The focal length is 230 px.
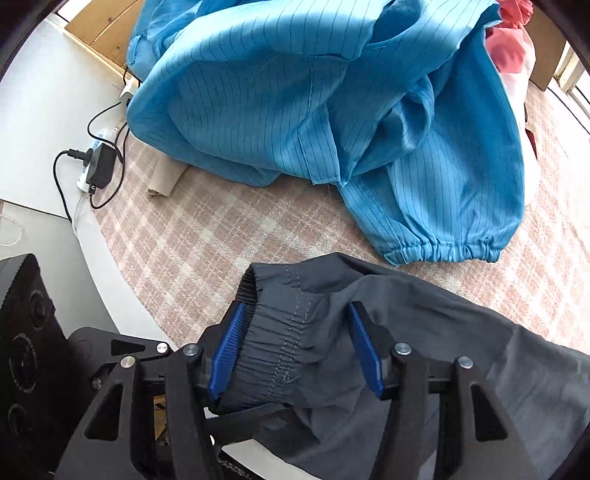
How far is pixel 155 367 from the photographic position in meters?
0.063

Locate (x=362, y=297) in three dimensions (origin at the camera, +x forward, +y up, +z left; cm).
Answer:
(12.8, -3.0, -3.9)

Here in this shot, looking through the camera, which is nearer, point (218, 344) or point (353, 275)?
point (218, 344)

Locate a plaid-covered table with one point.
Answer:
(207,236)

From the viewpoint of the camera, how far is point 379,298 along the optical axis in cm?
12.9

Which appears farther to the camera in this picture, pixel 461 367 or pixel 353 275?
pixel 353 275

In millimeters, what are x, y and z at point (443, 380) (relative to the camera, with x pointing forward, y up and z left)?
(55, -46, -50)

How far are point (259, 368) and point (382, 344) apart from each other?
6.2cm

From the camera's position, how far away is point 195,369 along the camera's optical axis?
2.52 inches

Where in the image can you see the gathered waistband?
(273, 332)

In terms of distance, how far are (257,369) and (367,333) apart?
5.8cm

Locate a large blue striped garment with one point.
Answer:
[332, 122]

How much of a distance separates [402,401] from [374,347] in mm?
27

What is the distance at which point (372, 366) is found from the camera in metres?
0.068

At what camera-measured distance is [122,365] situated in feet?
0.180

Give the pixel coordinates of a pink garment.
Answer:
(511, 44)

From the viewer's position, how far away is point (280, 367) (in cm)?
10.3

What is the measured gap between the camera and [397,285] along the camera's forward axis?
130 mm

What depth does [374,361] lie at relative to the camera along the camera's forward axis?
6.8 centimetres
